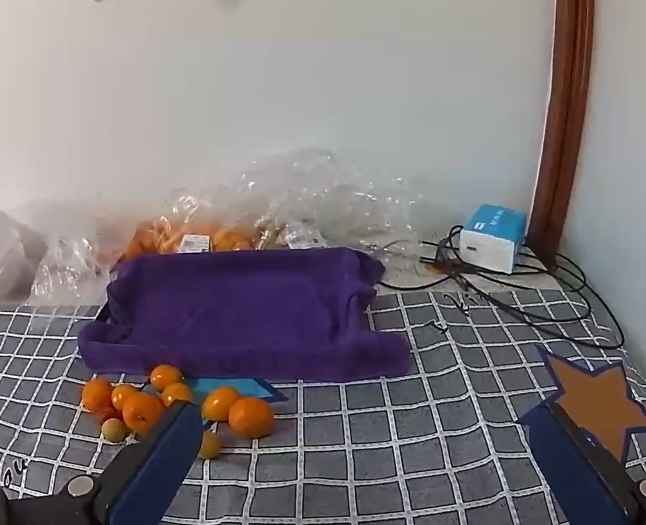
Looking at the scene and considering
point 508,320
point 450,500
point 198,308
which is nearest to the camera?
point 450,500

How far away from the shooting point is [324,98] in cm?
60.6

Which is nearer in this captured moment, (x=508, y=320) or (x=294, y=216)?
(x=508, y=320)

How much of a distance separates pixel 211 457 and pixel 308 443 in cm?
8.9

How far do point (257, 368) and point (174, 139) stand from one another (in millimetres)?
457

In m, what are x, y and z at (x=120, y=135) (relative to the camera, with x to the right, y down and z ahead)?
(-0.379, -0.238, 0.622)

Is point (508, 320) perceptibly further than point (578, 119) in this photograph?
No

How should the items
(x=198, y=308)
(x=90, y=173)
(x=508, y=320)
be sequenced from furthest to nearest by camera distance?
(x=90, y=173)
(x=198, y=308)
(x=508, y=320)

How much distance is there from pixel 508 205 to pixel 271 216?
17.66 inches

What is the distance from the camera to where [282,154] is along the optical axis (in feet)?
2.108

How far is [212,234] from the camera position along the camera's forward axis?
0.612 metres

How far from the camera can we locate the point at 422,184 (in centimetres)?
67.3

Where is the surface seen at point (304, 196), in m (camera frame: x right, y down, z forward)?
(-0.031, -0.107, 0.621)

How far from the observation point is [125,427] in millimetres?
317

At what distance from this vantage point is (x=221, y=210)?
25.02 inches

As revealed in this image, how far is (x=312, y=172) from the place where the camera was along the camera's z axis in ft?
2.075

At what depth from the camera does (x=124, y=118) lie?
0.608 m

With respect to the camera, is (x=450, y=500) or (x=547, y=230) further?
(x=547, y=230)

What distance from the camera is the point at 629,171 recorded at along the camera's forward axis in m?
0.434

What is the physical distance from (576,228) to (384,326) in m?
0.438

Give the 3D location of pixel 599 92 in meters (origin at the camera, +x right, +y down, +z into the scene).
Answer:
(0.449, -0.300, 0.482)

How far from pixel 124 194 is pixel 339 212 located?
42.0 cm

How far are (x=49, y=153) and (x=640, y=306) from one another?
107.6 cm
